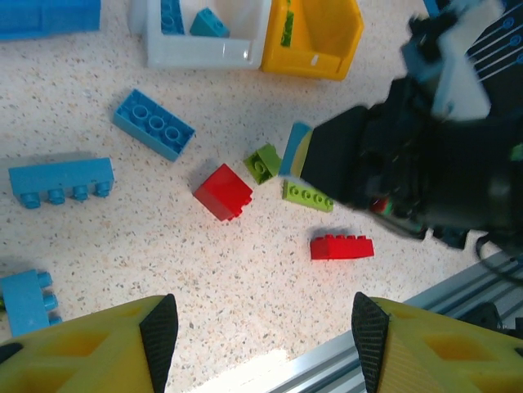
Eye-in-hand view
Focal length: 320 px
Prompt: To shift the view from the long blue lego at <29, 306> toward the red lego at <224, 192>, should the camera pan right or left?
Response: Right.

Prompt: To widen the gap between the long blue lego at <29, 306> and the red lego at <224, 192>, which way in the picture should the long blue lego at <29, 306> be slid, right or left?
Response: Left.

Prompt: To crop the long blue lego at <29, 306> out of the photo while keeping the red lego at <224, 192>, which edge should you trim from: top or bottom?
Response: Bottom.

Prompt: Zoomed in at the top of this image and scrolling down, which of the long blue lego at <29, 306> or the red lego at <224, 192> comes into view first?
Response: The red lego.

